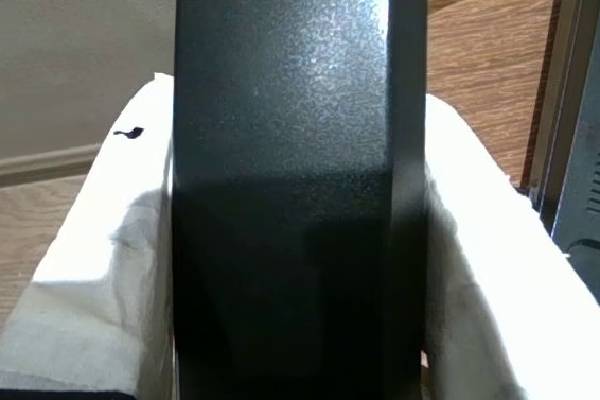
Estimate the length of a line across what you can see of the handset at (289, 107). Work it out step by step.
Actual span ≈ 3.3 cm
Endpoints: (176, 97), (423, 120)
Span in pixels = √((423 - 176)² + (120 - 97)²) = 248 px
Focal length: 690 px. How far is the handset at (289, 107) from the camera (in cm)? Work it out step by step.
Depth = focal length · actual span / span in pixels = 690 · 3.3 / 248 = 9.2 cm
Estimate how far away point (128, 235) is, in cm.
8.1
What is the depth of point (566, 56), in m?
0.32
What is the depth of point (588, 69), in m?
0.30
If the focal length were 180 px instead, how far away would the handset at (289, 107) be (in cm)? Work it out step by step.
Depth = focal length · actual span / span in pixels = 180 · 3.3 / 248 = 2.4 cm
